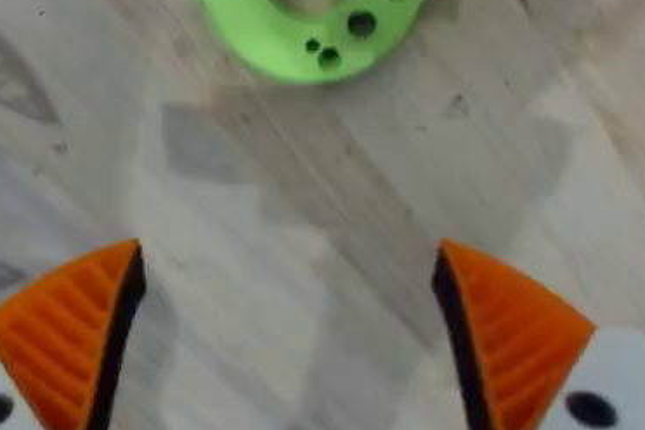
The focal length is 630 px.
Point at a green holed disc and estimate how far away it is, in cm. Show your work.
Pixel: (307, 49)
Edges: (210, 14), (415, 14)
Span in the image = 415 - 210 = 205 px
Physical span ≈ 8.0 cm
Distance = focal length · physical span / span in the image = 630 · 8.0 / 205 = 24.6 cm
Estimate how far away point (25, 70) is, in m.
0.29
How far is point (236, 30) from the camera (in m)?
0.26
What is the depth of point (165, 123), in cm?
30.1
